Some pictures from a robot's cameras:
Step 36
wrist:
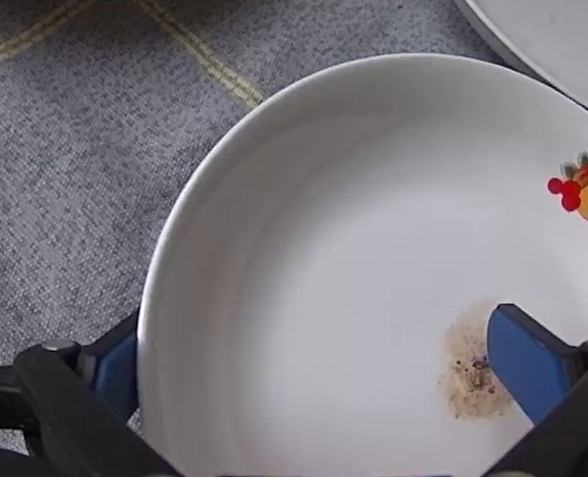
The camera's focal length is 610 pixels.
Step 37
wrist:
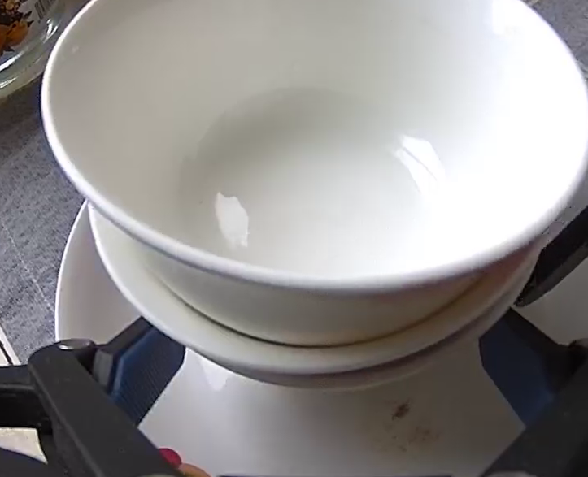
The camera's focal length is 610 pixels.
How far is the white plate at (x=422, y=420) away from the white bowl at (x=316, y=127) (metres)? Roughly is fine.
0.09

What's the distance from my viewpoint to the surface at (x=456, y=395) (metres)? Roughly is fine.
0.17

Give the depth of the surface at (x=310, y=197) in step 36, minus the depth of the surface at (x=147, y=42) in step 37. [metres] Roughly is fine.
0.03

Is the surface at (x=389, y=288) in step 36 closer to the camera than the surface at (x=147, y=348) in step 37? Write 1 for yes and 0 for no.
0

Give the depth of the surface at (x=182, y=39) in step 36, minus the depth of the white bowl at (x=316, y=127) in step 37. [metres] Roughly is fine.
0.04

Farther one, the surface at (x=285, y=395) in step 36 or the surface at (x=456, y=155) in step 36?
surface at (x=456, y=155) in step 36

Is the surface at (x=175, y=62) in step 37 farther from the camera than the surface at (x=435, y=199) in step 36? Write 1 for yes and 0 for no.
0

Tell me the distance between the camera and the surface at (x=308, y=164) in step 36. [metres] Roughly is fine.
0.16

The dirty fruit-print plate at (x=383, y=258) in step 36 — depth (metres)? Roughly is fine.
0.17

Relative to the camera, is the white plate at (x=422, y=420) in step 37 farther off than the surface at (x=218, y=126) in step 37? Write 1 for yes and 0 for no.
1

